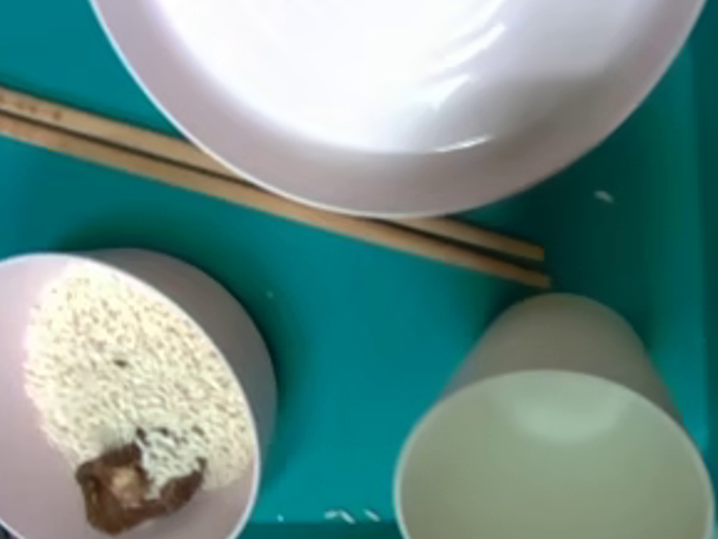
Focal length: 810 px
Say the depth of the point at (x=701, y=391).
Roughly 255 mm

Which is closest to the camera between the point at (x=90, y=391) and the point at (x=644, y=209)?
The point at (x=644, y=209)

What's the camera depth reading for the point at (x=36, y=31)?
Roughly 282 mm

Compute the depth of the point at (x=115, y=55) in camera coordinates.
Roughly 277 mm

i need the depth for the point at (x=98, y=180)
Roughly 294 mm

What's the depth of the point at (x=55, y=339) in this frame?
Roughly 305 mm

